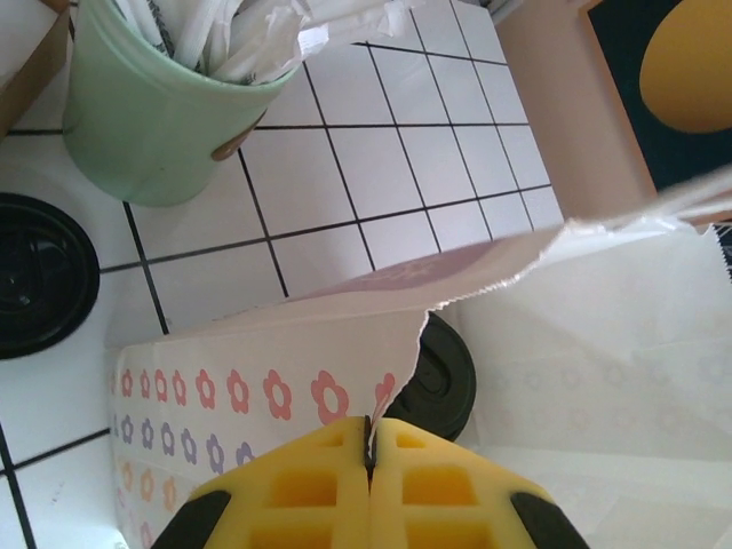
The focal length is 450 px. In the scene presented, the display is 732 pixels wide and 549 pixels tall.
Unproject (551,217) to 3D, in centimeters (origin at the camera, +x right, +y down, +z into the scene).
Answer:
(27.8, -8.8, 66.6)

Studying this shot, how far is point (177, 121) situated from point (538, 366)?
0.239m

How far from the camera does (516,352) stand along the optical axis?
0.879ft

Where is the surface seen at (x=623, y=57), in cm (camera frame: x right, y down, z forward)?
(37.1, -31.3, 63.8)

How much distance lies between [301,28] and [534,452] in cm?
24.8

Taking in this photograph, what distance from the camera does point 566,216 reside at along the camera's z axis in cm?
74.1

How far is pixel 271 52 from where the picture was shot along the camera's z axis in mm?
177

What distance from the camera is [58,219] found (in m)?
0.256

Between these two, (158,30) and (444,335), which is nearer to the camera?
(158,30)

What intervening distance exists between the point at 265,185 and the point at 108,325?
16.9cm

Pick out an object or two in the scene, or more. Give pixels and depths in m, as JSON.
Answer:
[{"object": "pale green cup", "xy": [149, 126], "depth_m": 0.239}, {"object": "paper bag", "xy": [263, 389], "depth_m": 0.129}, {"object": "takeout coffee", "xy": [446, 378], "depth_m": 0.270}]

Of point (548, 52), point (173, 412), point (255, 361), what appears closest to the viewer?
point (255, 361)

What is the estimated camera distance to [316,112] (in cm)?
44.5

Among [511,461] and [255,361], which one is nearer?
[255,361]

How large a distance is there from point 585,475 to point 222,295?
0.870 feet

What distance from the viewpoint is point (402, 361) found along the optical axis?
0.087 m

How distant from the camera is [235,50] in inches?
7.85

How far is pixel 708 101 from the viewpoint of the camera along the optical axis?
583 mm
